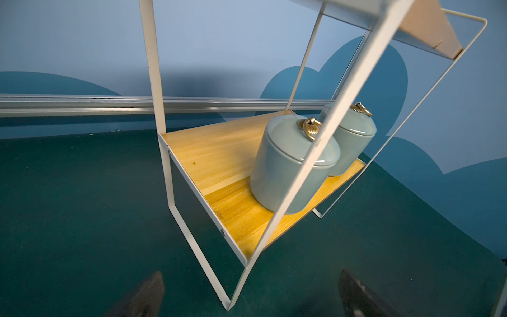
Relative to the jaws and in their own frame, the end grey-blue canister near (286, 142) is 1 inch right, 2 inches up and 3 inches forward.
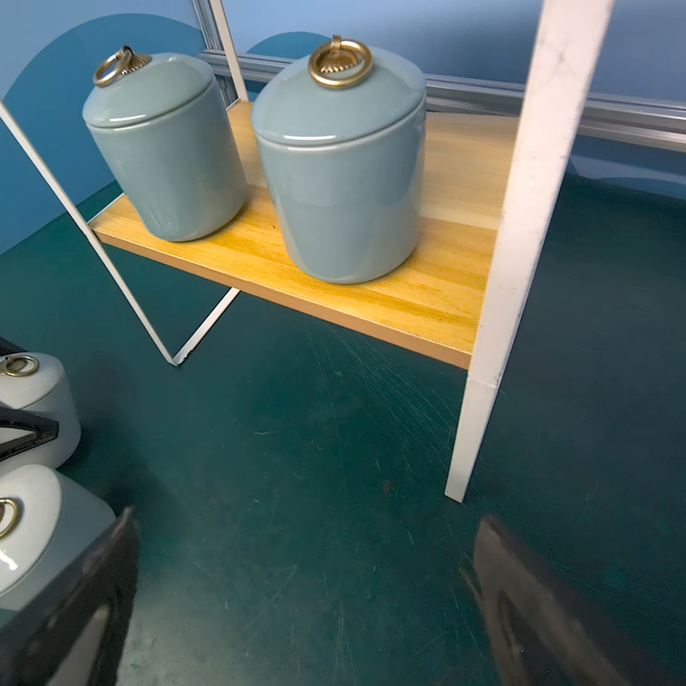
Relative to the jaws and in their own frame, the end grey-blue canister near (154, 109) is 3 inches left, 4 inches up and 6 inches forward.
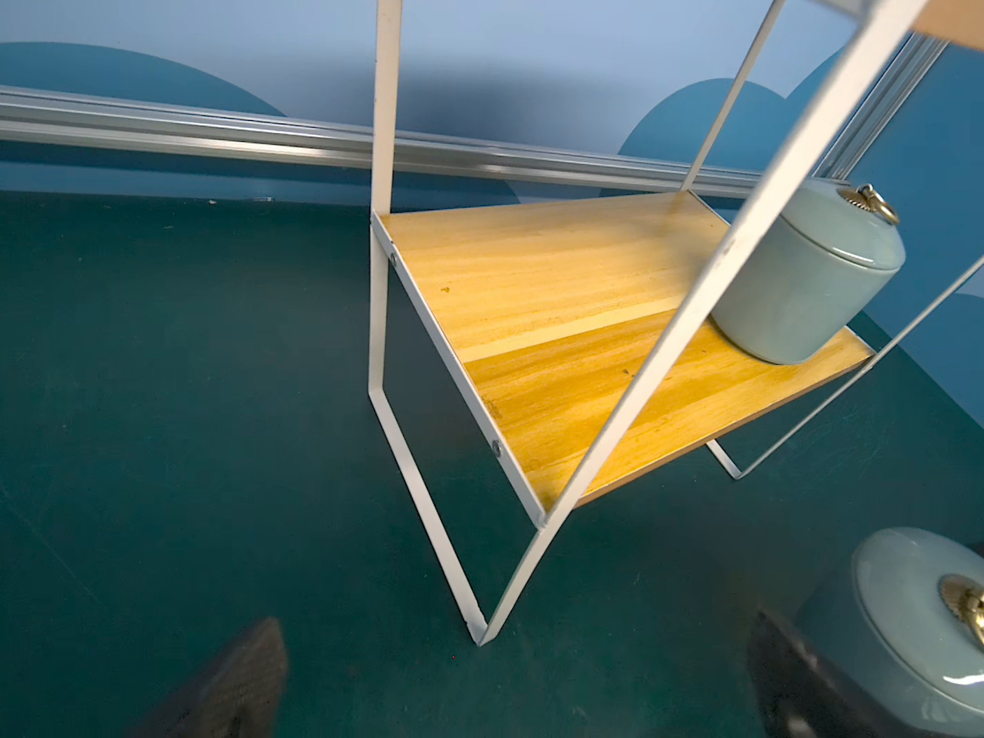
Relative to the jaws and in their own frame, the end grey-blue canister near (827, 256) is 6 inches right, 1 inch up and 6 inches forward.
